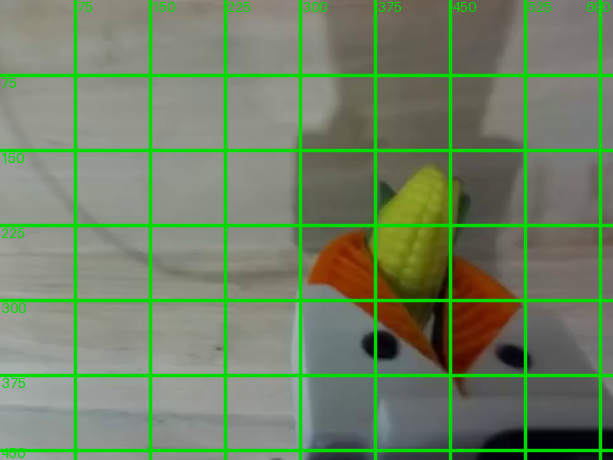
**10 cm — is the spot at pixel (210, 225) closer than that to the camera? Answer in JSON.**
{"value": false}

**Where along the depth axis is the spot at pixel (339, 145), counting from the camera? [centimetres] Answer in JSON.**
{"value_cm": 23.2}

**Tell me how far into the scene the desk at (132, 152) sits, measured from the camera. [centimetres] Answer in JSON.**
{"value_cm": 24.0}

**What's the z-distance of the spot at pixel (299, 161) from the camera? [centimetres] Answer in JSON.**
{"value_cm": 23.8}

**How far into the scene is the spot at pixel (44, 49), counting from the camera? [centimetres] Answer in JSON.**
{"value_cm": 21.4}

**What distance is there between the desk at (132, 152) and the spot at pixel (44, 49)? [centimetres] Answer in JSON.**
{"value_cm": 6.1}

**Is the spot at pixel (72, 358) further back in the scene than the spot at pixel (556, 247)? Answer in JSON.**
{"value": true}

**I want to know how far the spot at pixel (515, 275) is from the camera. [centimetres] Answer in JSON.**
{"value_cm": 26.6}

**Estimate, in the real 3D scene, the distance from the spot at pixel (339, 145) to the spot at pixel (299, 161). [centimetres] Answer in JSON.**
{"value_cm": 2.2}

